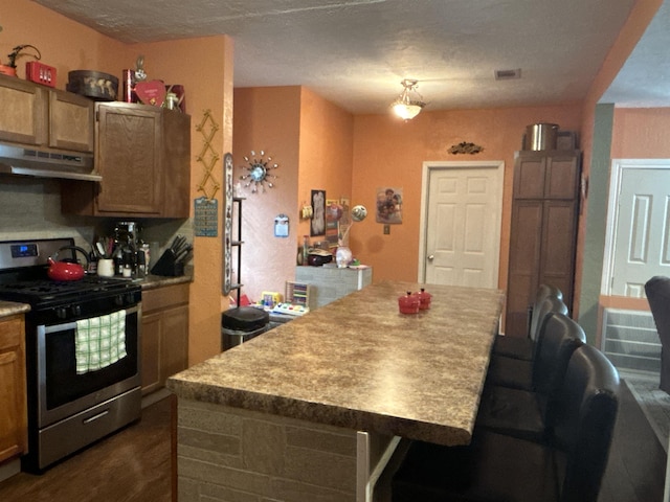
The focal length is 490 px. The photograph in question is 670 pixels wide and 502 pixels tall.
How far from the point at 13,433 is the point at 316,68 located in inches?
129

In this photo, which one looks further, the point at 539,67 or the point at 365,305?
the point at 539,67

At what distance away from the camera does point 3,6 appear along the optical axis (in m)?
2.78

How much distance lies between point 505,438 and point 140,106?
9.57 ft

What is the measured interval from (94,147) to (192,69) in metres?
0.90

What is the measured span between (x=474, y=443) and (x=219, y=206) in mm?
2483

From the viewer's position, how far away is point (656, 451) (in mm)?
2916

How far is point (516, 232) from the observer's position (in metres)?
4.86

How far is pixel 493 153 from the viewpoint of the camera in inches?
216

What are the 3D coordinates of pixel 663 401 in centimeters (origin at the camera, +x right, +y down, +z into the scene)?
(250, 114, 376)

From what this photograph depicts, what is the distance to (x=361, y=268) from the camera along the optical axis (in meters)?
4.74

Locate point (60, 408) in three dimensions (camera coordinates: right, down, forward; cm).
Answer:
(-142, 81, 256)

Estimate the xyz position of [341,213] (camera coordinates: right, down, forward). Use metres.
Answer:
(0.08, -0.41, 5.46)

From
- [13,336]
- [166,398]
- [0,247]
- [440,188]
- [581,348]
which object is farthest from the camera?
[440,188]

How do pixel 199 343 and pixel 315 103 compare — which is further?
pixel 315 103

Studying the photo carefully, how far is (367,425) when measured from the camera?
1.12 meters

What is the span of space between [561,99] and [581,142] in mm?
479

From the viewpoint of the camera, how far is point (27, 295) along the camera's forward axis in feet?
8.08

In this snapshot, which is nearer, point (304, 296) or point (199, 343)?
point (199, 343)

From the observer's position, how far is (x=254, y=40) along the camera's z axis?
11.4 feet

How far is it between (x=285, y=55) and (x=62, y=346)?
256 centimetres

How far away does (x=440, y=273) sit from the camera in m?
5.84

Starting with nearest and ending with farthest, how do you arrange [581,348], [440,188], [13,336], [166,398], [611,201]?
[581,348]
[13,336]
[166,398]
[611,201]
[440,188]
